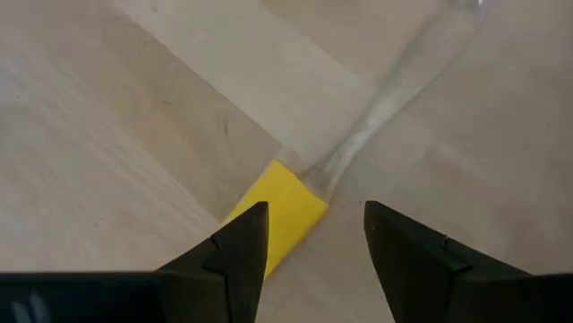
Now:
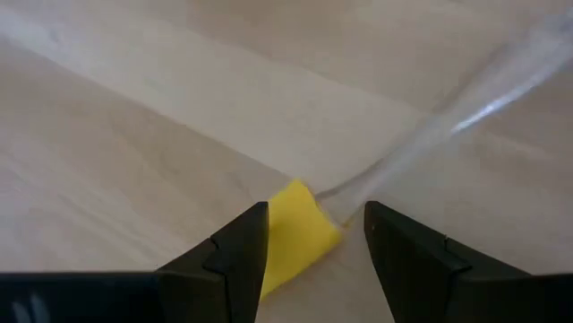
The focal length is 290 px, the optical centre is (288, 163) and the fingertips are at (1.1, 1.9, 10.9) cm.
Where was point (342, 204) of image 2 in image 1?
[325, 180]
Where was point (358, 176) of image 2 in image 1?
[333, 150]
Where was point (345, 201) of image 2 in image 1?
[327, 177]
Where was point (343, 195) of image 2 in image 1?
[324, 171]
